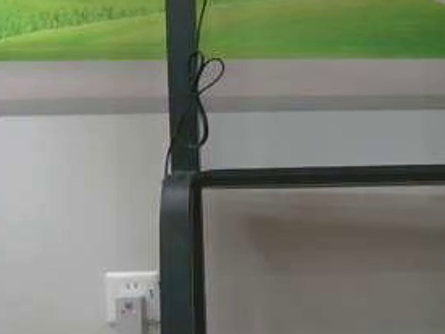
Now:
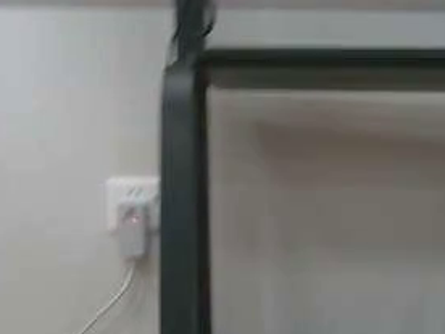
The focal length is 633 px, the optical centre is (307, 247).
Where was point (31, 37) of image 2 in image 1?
[33, 144]
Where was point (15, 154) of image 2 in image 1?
[17, 252]
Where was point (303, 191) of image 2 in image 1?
[293, 279]
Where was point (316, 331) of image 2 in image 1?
out of view
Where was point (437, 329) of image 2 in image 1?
out of view
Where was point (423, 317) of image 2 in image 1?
out of view
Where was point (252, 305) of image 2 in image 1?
out of view
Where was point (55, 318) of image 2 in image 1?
out of view
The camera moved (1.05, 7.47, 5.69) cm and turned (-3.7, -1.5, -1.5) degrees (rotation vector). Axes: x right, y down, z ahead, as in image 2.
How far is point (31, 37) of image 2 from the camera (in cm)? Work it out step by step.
In image 1: (33, 144)
Lens distortion: small
Corrected for the turn = (33, 144) rotated by (3.7, 1.5, 1.5) degrees = (52, 96)
Shift in y = 96 - 37 = 59 px
Pixels from centre = 96 - 247 = -151 px
Depth = (focal length · move down - pixels from centre · move ahead) / shift = (633 · 7.47 - (-151) · 5.69) / 59 = (4728.51 - (-859.19)) / 59 = 5587.7 / 59 = 94.7 cm
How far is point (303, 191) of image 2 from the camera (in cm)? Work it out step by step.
In image 1: (293, 279)
Lens distortion: small
Corrected for the turn = (293, 279) rotated by (3.7, 1.5, 1.5) degrees = (309, 238)
Shift in y = 238 - 191 = 47 px
Pixels from centre = 238 - 247 = -9 px
Depth = (focal length · move down - pixels from centre · move ahead) / shift = (633 · 7.47 - (-9) · 5.69) / 47 = (4728.51 - (-51.21)) / 47 = 4779.72 / 47 = 101.7 cm
